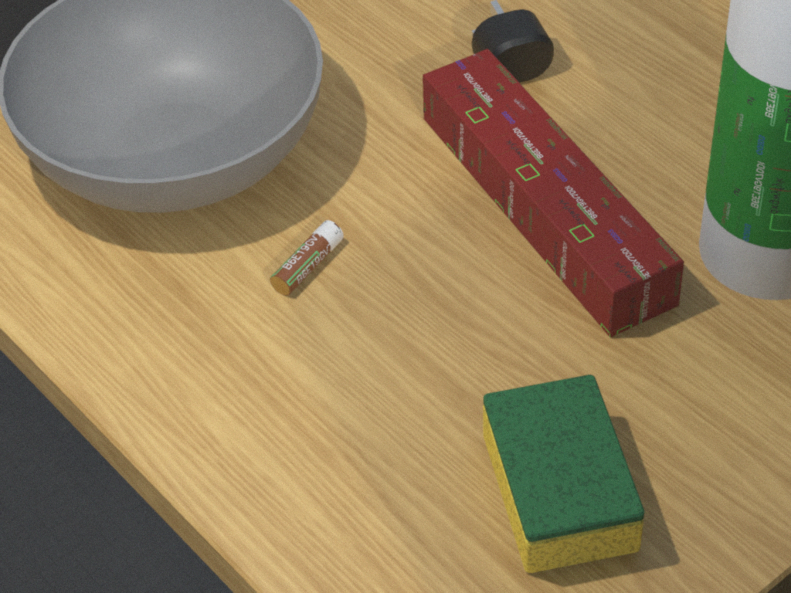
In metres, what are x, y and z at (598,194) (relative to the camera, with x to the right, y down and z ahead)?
(0.110, -0.056, 1.016)

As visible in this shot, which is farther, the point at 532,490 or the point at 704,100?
the point at 704,100

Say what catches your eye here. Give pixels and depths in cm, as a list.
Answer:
- box (552,193): 101.8 cm
- plug (515,42): 110.6 cm

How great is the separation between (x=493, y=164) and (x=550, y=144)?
3.4 centimetres

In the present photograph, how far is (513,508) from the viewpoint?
2.946 ft

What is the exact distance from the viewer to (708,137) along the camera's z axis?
43.16 inches

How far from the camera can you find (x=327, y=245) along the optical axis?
1033mm

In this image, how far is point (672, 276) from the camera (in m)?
0.986

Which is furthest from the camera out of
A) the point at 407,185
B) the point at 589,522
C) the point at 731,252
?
the point at 407,185

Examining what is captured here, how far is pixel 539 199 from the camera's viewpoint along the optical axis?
3.329ft

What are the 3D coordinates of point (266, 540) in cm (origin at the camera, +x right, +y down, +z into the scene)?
(-6.3, 11.9, 91.6)

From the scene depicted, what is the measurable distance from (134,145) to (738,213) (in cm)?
35.9

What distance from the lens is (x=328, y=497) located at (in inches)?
36.67

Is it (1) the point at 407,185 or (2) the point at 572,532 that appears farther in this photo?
(1) the point at 407,185

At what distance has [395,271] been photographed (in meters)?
1.033

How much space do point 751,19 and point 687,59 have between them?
25.7 cm

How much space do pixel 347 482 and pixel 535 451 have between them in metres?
0.099

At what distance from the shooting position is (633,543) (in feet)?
2.939
